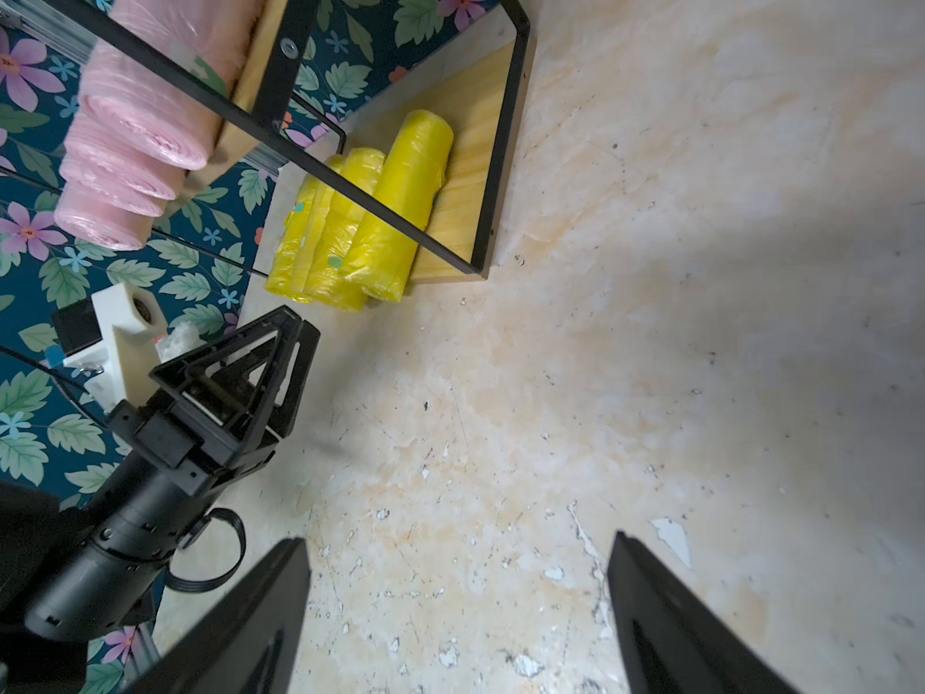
Does the pink roll seen at x=88, y=218 sit on the left-hand side of the gripper in this picture? -> yes
Tell me whether the pink roll seen at x=88, y=218 is above or below the gripper axis in the wrist view, and how far. Measure in cm. -> 3.7 centimetres up
Looking at this frame, how far are the fingertips from the shelved yellow roll seen at x=326, y=287, in cm? -> 27.8 centimetres
how much further does the gripper need to advance to be level with the pink roll seen at x=88, y=218
Measure in cm. -> 21.1 centimetres
